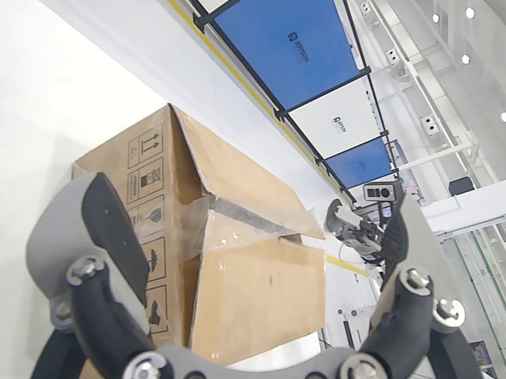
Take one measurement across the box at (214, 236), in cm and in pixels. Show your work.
Actual span ≈ 26.2 cm
Edges: (154, 113), (268, 348)
Span in the image = √((268 - 154)² + (348 - 113)²) = 261 px
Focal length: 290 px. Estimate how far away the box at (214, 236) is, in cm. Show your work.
Distance = focal length × actual span / span in the image = 290 × 26.2 / 261 = 29.1 cm
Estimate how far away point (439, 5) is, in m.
5.67
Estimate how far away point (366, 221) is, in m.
0.52
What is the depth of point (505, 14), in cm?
438.8
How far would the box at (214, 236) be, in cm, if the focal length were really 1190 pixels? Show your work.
Distance = focal length × actual span / span in the image = 1190 × 26.2 / 261 = 119.5 cm
